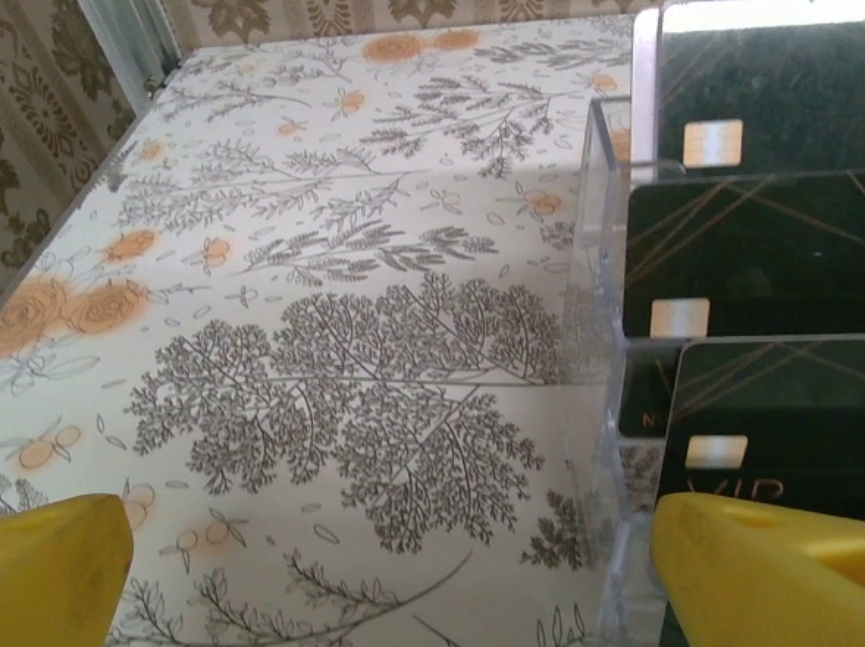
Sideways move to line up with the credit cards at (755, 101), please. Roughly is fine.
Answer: 68mm right
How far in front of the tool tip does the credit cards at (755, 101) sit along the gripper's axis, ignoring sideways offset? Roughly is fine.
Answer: 49mm
